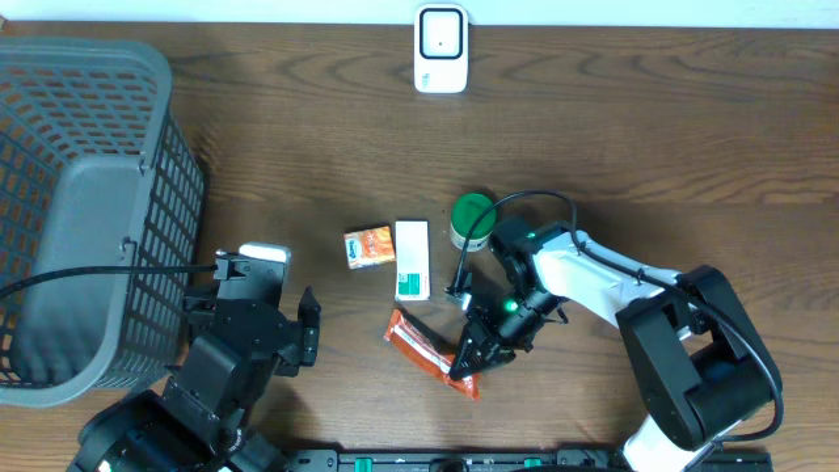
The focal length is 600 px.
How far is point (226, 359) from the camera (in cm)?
40.8
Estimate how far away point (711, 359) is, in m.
0.49
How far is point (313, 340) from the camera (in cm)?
58.0
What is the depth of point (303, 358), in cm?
59.2
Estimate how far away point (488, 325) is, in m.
0.75
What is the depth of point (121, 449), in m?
0.40
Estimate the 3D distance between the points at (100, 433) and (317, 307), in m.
0.21
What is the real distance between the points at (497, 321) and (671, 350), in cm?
30.8
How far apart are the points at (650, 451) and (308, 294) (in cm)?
39.0
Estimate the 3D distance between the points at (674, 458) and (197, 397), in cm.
43.9
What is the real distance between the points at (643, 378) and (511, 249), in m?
0.24
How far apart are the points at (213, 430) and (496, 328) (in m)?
0.41
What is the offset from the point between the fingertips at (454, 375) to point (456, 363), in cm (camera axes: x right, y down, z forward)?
0.3, -1.7, -0.6
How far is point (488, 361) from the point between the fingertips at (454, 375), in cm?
7.1
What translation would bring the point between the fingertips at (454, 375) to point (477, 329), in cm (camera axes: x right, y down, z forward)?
2.9, -6.8, -3.4
